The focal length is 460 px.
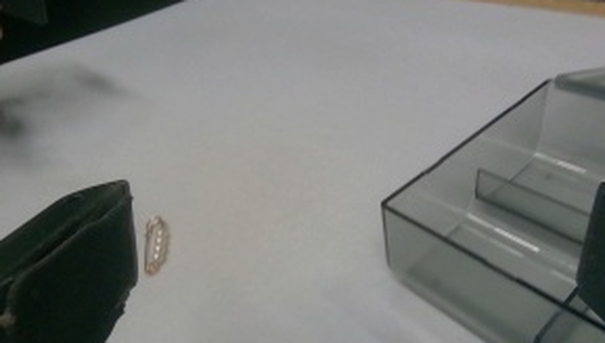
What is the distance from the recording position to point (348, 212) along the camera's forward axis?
23.4 cm

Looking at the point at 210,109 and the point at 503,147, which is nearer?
the point at 503,147

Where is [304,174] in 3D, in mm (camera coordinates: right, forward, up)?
(1, 264, -2)

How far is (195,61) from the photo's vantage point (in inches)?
17.08

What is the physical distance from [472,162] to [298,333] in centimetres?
10.3

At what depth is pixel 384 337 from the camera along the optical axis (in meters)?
0.174

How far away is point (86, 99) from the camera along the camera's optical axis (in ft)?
1.313

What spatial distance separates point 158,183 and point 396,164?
5.68 inches

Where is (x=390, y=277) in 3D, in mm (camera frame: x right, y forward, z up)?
(38, 197, -46)

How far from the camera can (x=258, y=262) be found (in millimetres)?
215

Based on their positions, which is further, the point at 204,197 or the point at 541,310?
the point at 204,197

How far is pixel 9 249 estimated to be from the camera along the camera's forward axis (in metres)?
0.062

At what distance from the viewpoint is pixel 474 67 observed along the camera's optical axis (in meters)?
0.339

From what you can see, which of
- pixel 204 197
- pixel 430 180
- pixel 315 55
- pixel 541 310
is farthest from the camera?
pixel 315 55

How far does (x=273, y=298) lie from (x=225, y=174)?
3.98 inches

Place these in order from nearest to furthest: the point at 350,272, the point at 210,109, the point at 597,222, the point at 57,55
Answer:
the point at 597,222
the point at 350,272
the point at 210,109
the point at 57,55

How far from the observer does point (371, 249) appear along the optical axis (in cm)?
21.1

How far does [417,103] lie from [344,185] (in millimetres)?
96

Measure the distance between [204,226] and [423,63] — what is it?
0.218m

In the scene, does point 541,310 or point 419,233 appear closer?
point 541,310

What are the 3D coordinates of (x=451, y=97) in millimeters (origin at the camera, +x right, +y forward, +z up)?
(102, 309, 51)

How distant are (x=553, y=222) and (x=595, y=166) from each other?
0.060 m

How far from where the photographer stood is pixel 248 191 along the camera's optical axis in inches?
10.25
